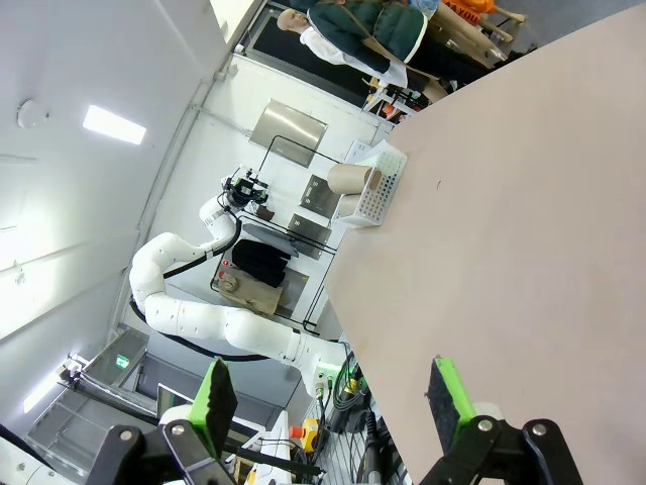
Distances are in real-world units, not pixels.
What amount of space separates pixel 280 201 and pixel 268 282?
0.932 m

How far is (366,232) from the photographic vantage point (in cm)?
95.7

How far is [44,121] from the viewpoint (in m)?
1.517

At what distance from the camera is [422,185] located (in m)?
0.712

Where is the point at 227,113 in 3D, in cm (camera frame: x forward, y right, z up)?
(395.2, -112.7, 165.1)

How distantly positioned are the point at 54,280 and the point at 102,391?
1405 millimetres

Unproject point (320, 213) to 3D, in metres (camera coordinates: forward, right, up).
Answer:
(4.231, -0.049, 0.488)

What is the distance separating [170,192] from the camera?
3.993m

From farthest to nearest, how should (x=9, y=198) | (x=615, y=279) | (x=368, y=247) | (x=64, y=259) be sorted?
(x=64, y=259) → (x=9, y=198) → (x=368, y=247) → (x=615, y=279)

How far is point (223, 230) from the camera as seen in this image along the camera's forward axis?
4.258 ft

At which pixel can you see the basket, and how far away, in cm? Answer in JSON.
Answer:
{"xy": [382, 192], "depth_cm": 87.2}

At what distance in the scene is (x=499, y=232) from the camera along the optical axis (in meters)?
0.405

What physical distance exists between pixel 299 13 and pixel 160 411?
2.495 m

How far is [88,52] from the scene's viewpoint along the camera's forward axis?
1.583 m

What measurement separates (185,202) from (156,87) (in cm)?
158.8

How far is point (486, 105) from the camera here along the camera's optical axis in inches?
21.92

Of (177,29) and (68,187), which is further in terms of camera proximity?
(177,29)

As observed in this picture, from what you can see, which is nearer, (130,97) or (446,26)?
(446,26)
